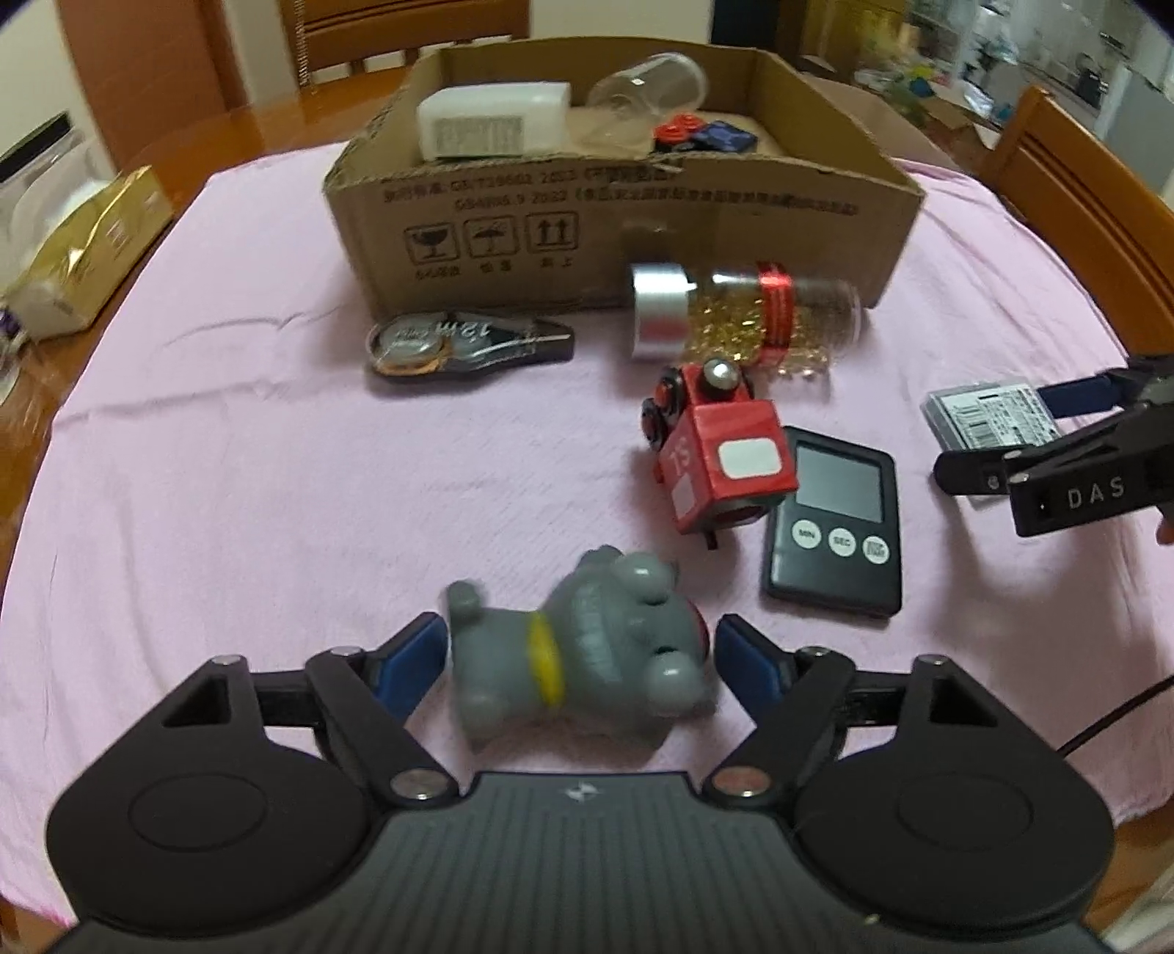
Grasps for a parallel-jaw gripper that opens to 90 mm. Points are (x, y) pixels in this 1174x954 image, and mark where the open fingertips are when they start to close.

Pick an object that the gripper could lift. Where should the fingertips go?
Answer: [[610, 503], [791, 432]]

